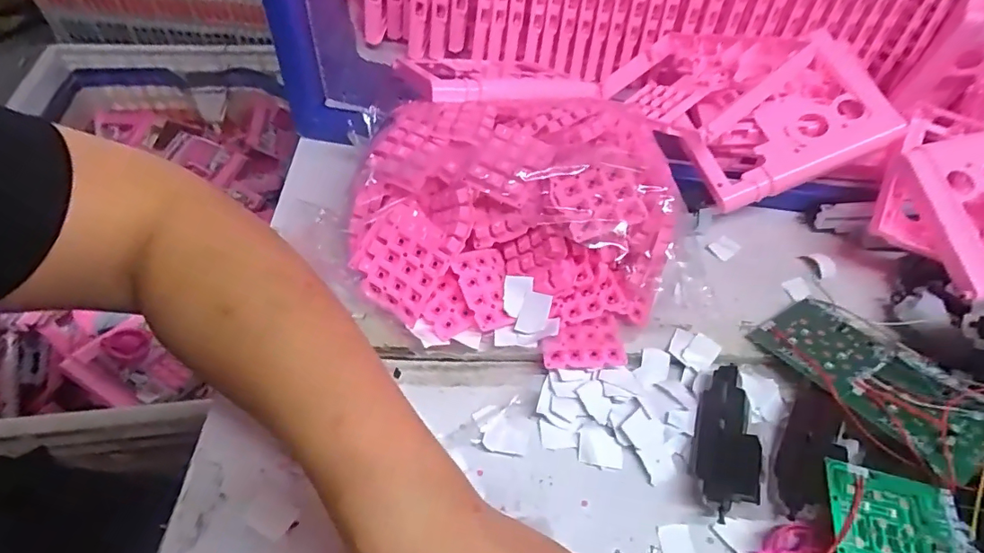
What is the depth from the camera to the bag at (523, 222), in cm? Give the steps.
Edge pixels: (349, 230), (675, 230)
Physical size across the view ≈ 24.9 cm
Size in the image = 675 - 349 = 326 px
Focal length ≈ 510 px
Depth = focal length * physical size / size in the image = 510 * 24.9 / 326 = 39.0 cm
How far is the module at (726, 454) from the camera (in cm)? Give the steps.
Edge pixels: (718, 367), (758, 504)
Physical size across the view ≈ 9.6 cm
Size in the image = sqrt((758 - 718)^2 + (504 - 367)^2) = 143 px
Depth = focal length * physical size / size in the image = 510 * 9.6 / 143 = 34.2 cm
